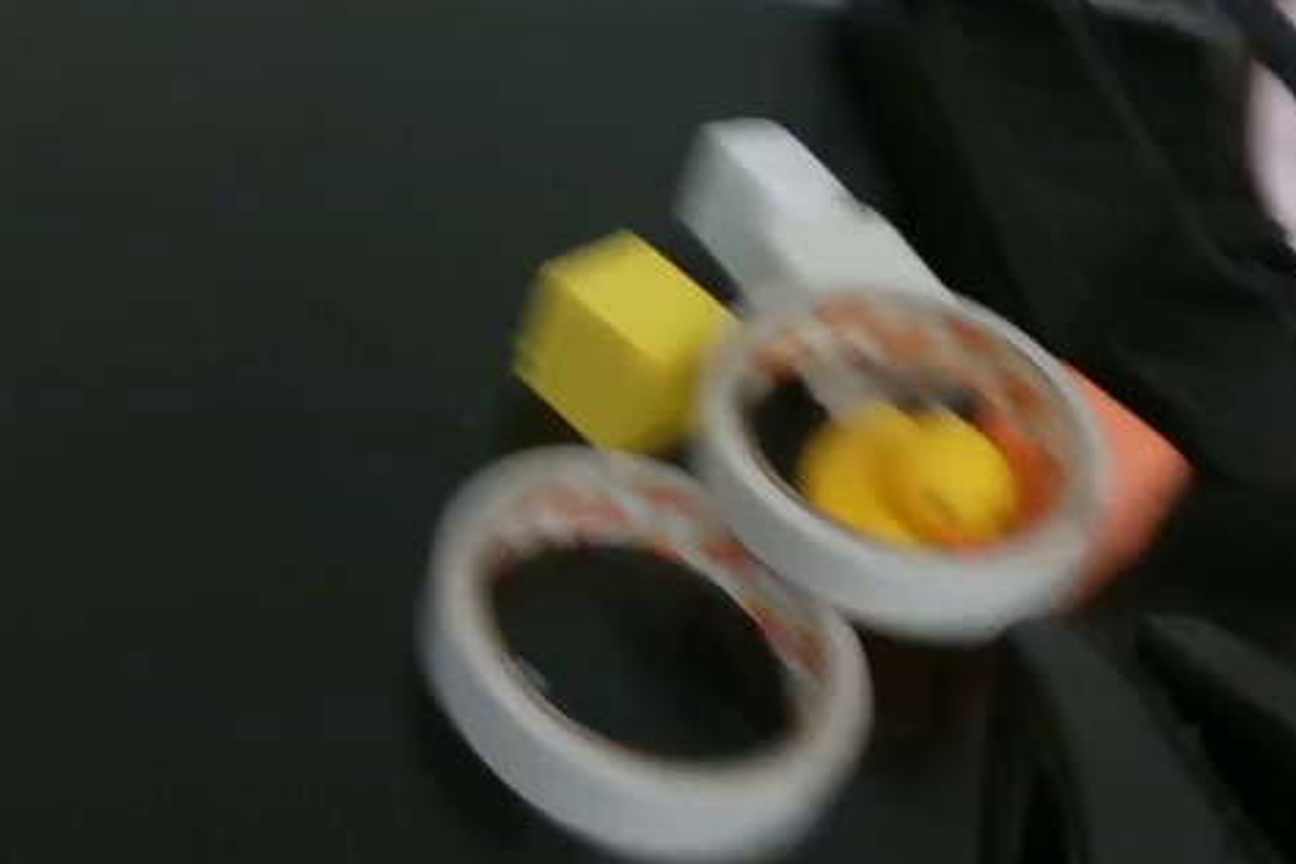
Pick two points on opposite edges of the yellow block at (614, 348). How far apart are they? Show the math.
Actual size ≈ 5.3 cm
Edges: (583, 437), (651, 248)
Size in the image = √((651 − 583)² + (437 − 248)²) = 201 px
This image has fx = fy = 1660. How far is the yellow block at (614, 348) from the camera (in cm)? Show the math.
Distance = focal length × actual size / size in the image = 1660 × 5.3 / 201 = 43.8 cm
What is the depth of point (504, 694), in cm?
33.5
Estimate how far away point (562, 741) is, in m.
0.331
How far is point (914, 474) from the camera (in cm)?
39.9
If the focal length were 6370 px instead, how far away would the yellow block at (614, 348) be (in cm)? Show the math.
Distance = focal length × actual size / size in the image = 6370 × 5.3 / 201 = 168.0 cm
